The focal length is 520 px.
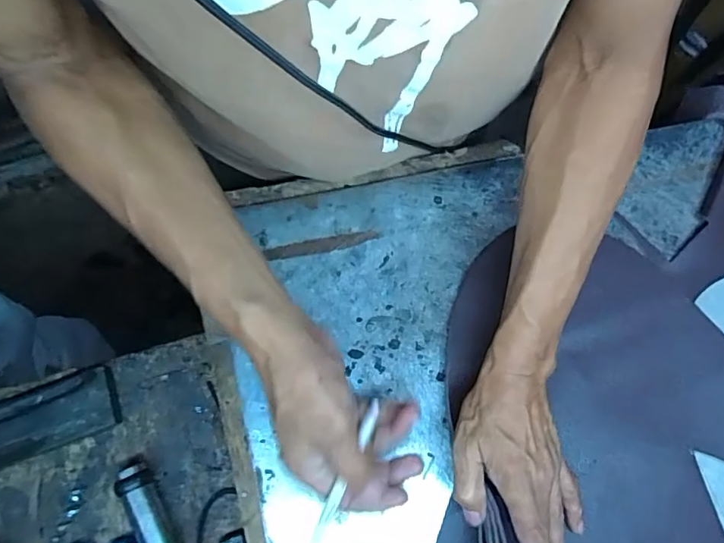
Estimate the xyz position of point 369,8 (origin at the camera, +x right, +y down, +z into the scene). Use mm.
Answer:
(5, -130, 267)

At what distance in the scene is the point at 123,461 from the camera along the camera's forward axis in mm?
443

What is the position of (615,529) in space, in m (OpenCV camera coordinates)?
(0.207, 0.211, 0.391)

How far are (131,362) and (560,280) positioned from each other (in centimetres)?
36.7

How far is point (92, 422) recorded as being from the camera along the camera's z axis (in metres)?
0.438

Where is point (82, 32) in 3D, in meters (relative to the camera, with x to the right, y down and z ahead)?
(-0.167, -0.143, 0.341)

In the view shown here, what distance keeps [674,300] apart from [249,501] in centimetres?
40.6

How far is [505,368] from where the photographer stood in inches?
14.72

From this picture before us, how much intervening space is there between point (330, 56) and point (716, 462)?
1.410ft

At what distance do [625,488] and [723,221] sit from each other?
0.263 meters

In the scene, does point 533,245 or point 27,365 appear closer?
point 533,245

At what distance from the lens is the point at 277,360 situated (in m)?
0.321

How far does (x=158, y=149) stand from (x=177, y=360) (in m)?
0.199

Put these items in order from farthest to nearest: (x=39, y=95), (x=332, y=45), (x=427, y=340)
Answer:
(x=427, y=340) > (x=39, y=95) > (x=332, y=45)

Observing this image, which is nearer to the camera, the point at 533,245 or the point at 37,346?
the point at 533,245

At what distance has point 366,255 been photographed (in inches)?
18.06

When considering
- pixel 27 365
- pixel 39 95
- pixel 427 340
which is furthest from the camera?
pixel 27 365

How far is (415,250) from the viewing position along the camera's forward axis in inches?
18.15

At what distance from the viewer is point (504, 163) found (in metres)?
0.482

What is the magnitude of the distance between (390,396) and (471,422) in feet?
0.270

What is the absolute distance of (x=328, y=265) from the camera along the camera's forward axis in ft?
1.497

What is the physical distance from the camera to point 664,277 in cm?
45.1

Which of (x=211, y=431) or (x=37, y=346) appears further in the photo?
(x=37, y=346)
